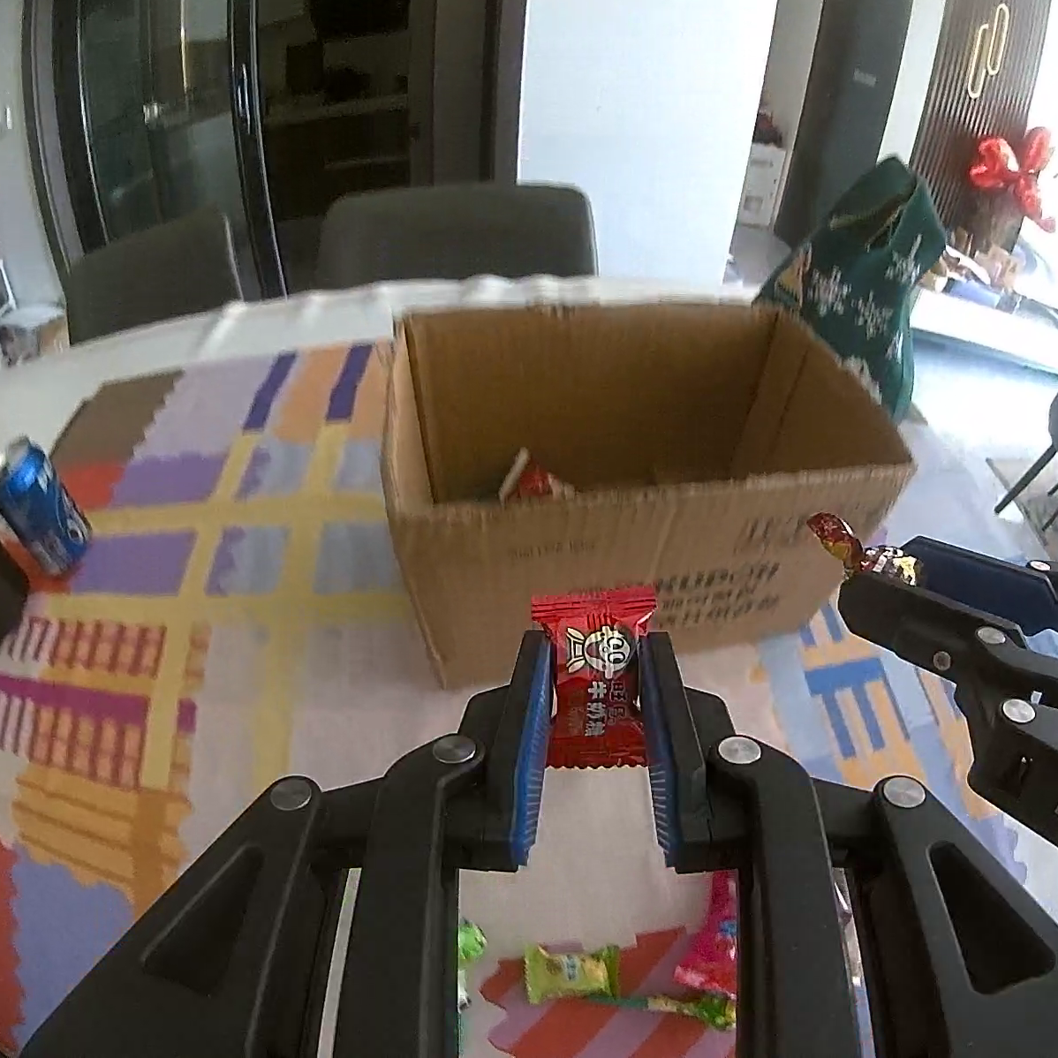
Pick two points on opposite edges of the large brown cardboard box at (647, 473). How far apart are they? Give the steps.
True size: about 18.7 cm
Edges: (619, 306), (676, 644)
Apparent size = sqrt((676 - 619)^2 + (644 - 306)^2) = 343 px
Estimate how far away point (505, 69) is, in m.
0.928
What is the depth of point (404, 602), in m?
0.316
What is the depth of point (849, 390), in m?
0.263
